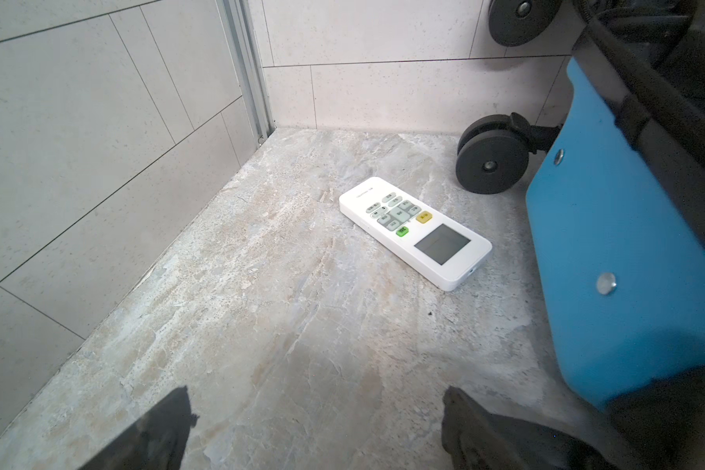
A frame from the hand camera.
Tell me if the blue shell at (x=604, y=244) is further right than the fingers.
Yep
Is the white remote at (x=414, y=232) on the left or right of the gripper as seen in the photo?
Right
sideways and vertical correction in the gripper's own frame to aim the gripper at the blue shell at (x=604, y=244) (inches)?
5.2 in to the right, 1.4 in up
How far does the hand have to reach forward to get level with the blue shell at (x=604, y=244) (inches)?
1.7 in
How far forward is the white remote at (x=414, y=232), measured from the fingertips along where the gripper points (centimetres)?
14.1 cm
